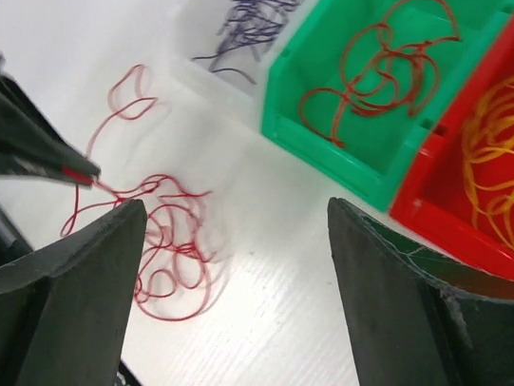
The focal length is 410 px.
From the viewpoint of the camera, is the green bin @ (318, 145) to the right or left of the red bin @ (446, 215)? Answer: left
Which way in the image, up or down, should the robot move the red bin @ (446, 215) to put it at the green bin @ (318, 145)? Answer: up
